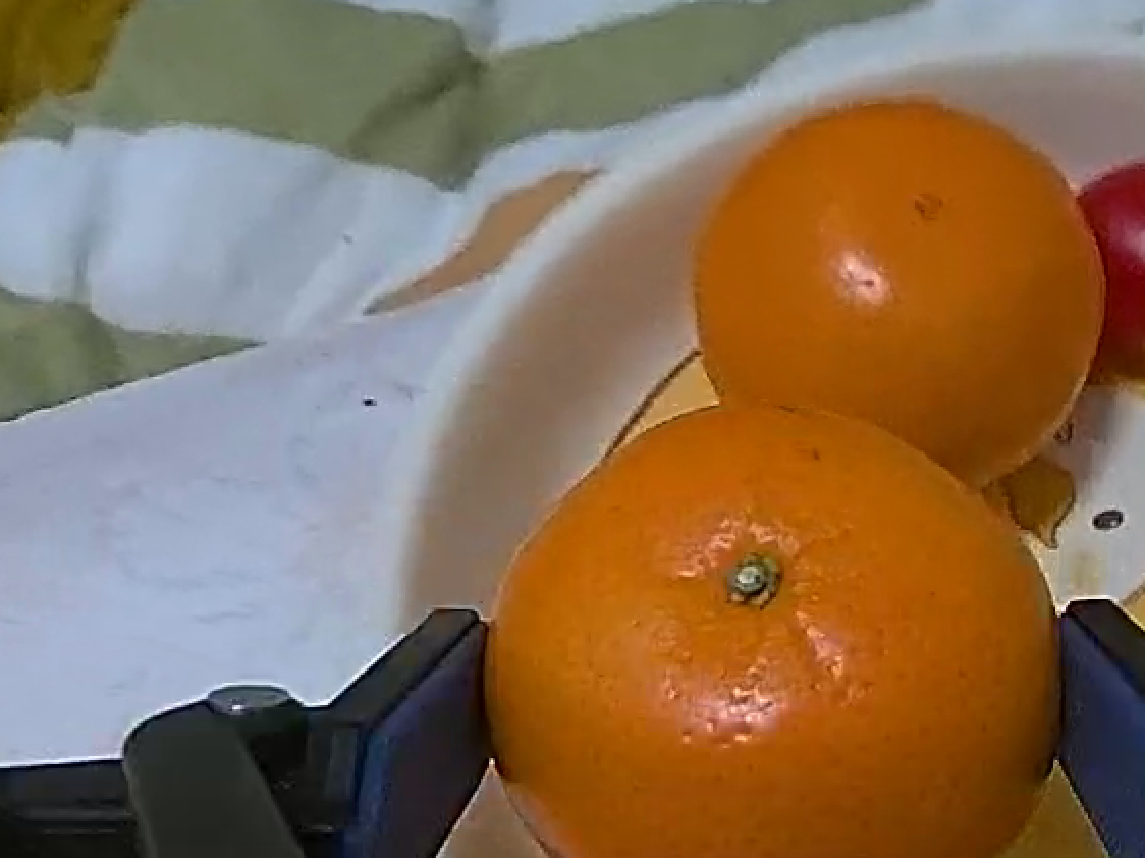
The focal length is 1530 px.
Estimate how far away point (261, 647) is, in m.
0.223
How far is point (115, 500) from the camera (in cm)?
24.8
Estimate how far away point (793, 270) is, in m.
0.207
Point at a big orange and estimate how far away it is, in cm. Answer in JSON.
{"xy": [771, 671], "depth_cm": 12.9}
